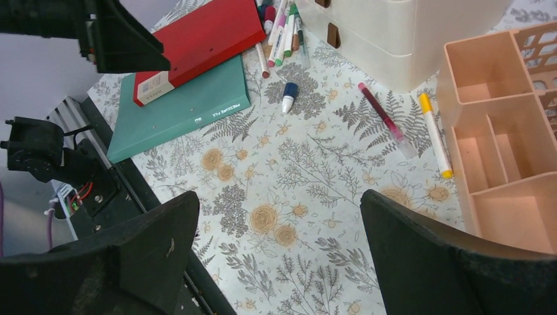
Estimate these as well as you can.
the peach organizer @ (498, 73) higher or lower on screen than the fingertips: higher
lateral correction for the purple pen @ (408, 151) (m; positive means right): 0.17
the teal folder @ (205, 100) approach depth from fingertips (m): 0.34
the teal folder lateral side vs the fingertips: left
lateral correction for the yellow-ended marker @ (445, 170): right
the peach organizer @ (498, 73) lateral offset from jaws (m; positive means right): 0.26
